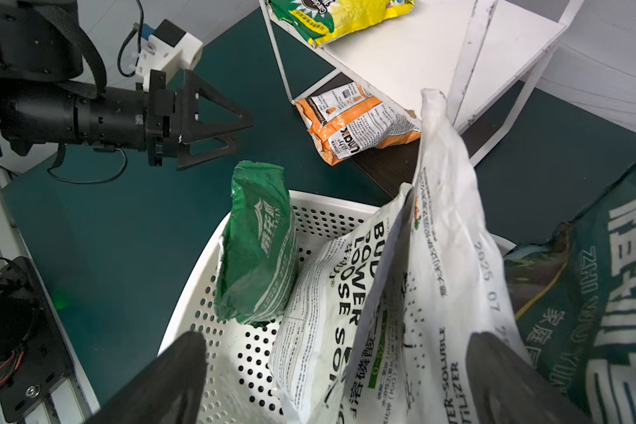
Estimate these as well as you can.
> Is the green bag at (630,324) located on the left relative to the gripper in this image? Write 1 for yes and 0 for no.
0
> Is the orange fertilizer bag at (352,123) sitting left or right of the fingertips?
Right.
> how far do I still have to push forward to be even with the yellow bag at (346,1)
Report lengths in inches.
~12.0 inches.
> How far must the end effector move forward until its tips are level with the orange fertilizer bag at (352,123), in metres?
~0.347 metres.
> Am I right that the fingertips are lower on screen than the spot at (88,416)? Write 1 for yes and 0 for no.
0.
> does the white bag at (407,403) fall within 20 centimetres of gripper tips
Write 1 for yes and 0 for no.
1
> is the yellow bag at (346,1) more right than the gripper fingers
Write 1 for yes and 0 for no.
1
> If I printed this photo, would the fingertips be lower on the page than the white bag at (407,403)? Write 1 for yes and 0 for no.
0.
